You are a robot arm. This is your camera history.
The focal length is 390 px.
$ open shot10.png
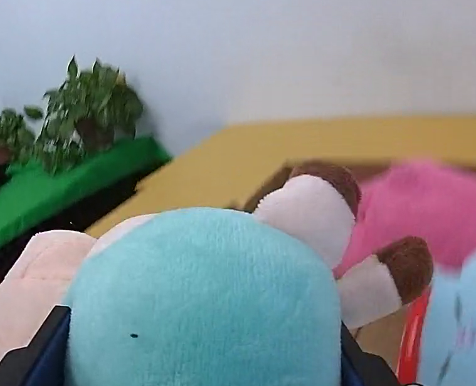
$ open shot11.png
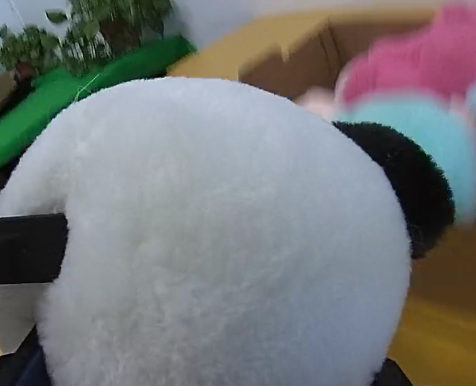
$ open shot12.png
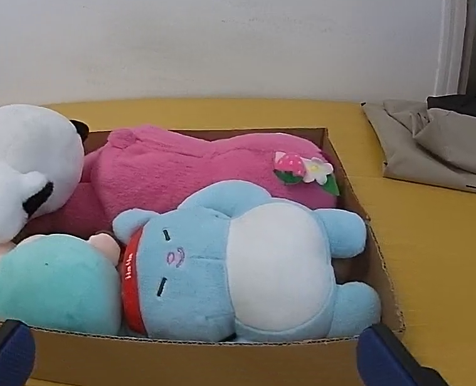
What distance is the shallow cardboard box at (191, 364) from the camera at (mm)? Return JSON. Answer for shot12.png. {"value_mm": 245}
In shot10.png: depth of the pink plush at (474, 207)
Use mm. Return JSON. {"value_mm": 314}
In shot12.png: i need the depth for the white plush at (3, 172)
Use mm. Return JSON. {"value_mm": 299}
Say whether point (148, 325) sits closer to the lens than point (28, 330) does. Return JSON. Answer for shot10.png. {"value": true}
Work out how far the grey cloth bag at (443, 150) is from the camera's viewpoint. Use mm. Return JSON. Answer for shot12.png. {"value_mm": 594}
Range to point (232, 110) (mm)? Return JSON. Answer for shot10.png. {"value_mm": 1163}
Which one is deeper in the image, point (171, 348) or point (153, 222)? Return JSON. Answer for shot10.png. {"value": "point (153, 222)"}
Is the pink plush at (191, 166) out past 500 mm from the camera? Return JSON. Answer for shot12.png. {"value": false}
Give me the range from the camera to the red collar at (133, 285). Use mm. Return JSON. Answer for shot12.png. {"value_mm": 277}
